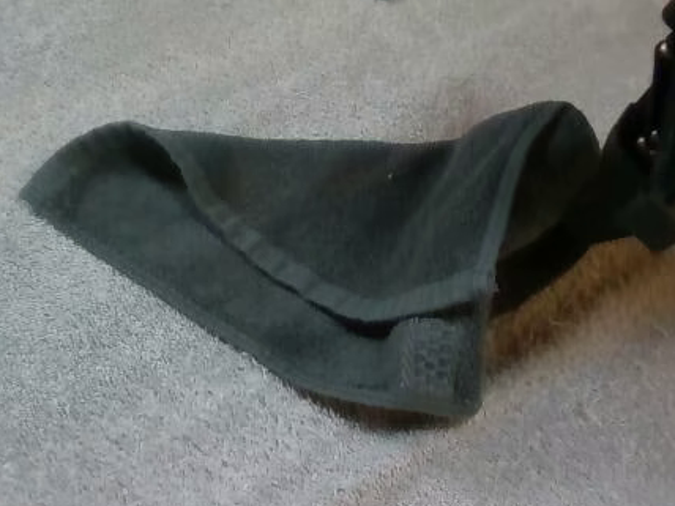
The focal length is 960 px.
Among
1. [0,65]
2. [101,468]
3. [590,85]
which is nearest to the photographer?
[101,468]

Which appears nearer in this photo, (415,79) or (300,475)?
(300,475)

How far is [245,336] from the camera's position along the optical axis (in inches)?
16.24

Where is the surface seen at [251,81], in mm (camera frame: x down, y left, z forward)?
(-90, 45, 514)

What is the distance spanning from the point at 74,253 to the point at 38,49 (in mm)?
129

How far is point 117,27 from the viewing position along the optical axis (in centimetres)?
51.7

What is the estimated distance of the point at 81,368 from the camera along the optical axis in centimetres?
39.4

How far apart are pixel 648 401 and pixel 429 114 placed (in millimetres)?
189

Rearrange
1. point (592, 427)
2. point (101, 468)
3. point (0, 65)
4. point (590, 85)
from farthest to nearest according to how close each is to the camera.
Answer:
point (590, 85) > point (0, 65) > point (592, 427) > point (101, 468)

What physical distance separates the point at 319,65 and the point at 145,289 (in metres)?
0.177

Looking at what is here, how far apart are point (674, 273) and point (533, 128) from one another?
0.148m

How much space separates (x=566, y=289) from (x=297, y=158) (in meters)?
0.145

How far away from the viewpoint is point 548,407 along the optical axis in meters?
0.427

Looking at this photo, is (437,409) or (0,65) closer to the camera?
(437,409)

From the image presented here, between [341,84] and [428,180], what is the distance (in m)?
0.102

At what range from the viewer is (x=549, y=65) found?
0.568 m

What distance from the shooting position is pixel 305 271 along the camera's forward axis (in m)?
0.434

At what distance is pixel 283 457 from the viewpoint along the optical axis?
1.266ft

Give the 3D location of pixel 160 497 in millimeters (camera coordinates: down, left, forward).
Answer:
(95, 69, 366)

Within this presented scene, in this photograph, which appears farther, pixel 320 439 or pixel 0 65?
pixel 0 65

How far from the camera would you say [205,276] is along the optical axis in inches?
16.79

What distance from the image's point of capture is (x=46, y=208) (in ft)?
1.434

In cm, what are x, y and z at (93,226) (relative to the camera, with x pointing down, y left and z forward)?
(-1.2, 11.0, 43.4)
